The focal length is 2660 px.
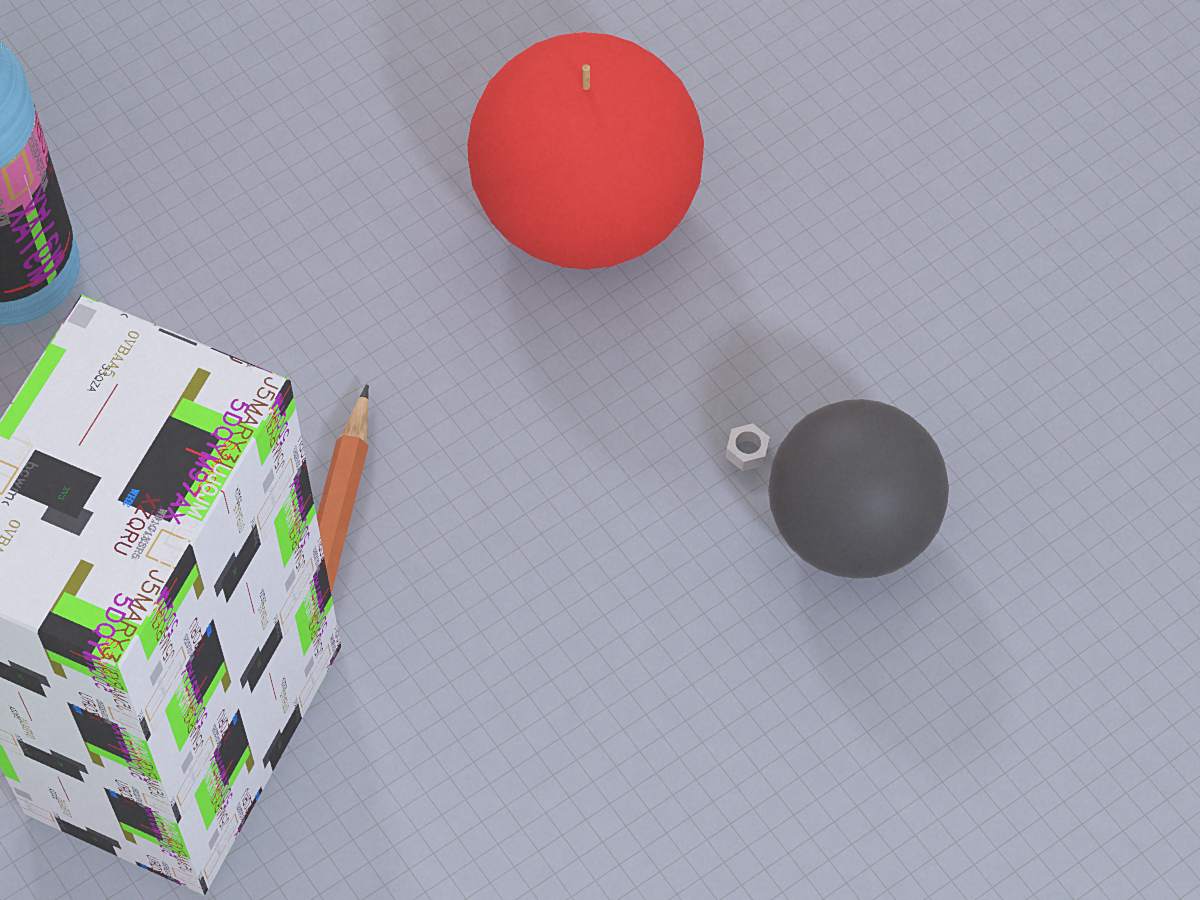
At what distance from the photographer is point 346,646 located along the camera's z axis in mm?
846

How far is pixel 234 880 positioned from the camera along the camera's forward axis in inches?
31.86

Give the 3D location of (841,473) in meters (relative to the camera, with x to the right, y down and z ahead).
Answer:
(0.074, 0.007, 0.816)

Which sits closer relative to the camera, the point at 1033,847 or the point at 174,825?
the point at 174,825

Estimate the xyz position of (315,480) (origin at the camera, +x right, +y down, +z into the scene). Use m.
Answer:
(-0.093, 0.010, 0.875)

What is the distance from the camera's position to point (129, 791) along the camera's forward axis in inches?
29.33

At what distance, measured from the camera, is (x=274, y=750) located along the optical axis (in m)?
0.82

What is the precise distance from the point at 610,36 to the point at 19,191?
20.0 centimetres

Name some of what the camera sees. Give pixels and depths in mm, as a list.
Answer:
- box [154, 591]: 666 mm
- ball [858, 489]: 814 mm

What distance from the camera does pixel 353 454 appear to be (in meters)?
0.87

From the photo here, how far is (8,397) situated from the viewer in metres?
0.89

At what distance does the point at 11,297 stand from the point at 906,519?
0.31 metres

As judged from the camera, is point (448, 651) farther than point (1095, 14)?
No

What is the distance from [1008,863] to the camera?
81.4 cm

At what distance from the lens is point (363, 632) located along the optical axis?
0.85 meters

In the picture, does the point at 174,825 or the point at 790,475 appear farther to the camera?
the point at 790,475

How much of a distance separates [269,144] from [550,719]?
0.787 feet

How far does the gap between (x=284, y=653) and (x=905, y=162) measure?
0.30 meters
